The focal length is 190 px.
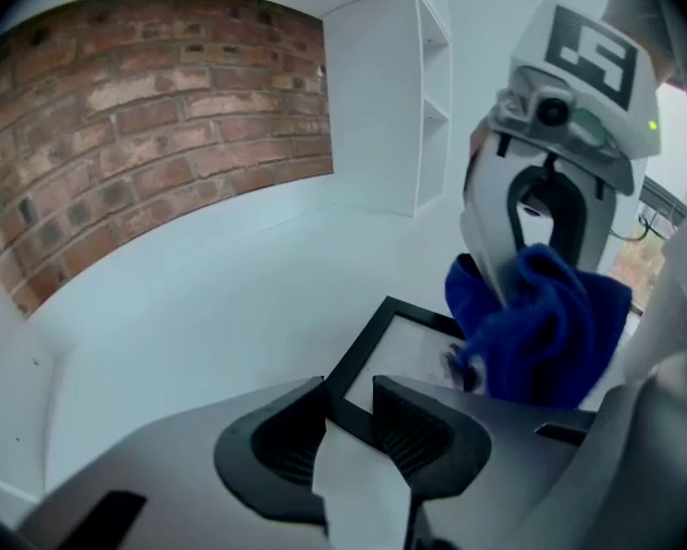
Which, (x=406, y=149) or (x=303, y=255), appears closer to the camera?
(x=303, y=255)

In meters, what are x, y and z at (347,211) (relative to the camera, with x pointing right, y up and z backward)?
(0.009, 0.149, -0.434)

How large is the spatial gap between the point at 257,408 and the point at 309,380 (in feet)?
0.14

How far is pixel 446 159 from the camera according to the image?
0.50 m

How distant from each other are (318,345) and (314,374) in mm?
25

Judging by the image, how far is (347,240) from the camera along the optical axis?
0.994 feet

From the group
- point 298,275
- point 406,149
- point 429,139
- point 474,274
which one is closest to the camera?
point 474,274

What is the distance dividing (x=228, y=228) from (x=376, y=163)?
0.33 metres

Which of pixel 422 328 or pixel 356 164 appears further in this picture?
pixel 356 164

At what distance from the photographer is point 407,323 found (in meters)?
0.15

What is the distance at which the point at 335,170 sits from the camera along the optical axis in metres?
0.46

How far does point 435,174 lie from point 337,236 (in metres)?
0.45

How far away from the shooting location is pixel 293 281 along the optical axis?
21.7cm

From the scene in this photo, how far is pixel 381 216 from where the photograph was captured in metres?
0.40

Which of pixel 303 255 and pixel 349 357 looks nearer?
pixel 349 357

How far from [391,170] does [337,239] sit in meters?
0.21

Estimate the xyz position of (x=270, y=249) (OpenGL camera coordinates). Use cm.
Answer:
(-11.8, 4.2, -29.6)

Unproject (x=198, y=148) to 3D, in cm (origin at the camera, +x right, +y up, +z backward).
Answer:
(-27.6, 24.6, -27.6)

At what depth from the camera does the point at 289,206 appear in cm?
40.0

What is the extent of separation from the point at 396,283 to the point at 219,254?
0.29m

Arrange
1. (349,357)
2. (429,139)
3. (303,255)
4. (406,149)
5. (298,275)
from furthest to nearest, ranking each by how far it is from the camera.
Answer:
(429,139) → (406,149) → (303,255) → (298,275) → (349,357)

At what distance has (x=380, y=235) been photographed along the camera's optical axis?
31.3 cm

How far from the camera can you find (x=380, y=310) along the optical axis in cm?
15.9
